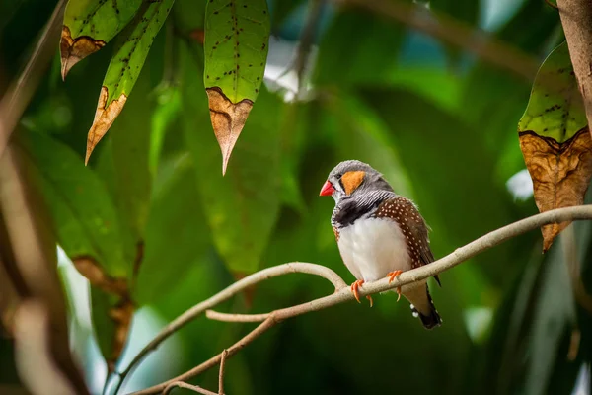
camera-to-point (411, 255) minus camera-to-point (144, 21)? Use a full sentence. With point (144, 21) set to zero depth, point (411, 255) sits at 94 millimeters.
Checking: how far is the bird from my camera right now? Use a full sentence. From where the picture was taken, the bird is about 640 millimeters away.
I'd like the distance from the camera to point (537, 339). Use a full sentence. The camera is separated from point (537, 339) by 711 millimeters.
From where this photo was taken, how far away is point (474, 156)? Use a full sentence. As far as I can tell, point (474, 156) is 836 millimeters from the camera.
